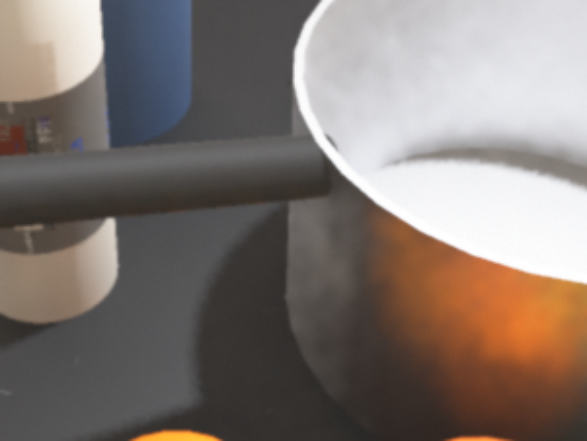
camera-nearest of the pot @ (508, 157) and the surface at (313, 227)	surface at (313, 227)
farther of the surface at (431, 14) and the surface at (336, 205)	surface at (431, 14)
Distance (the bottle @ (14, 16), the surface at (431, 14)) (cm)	20
